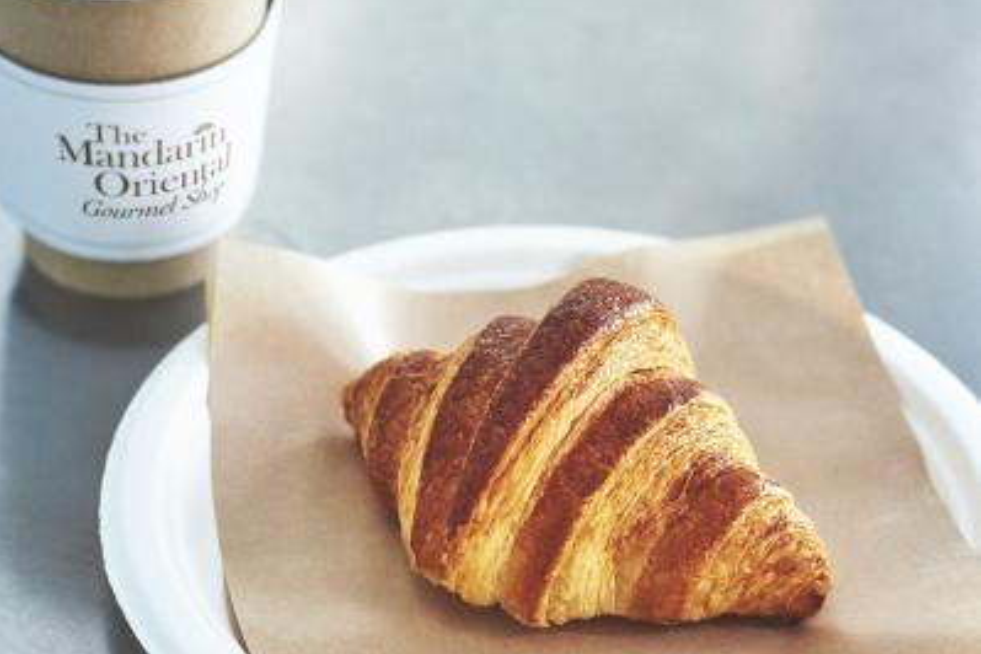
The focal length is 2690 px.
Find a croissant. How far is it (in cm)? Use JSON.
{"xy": [581, 470], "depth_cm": 76.4}
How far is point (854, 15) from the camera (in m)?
1.103
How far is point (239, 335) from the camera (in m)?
0.851
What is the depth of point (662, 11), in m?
1.098
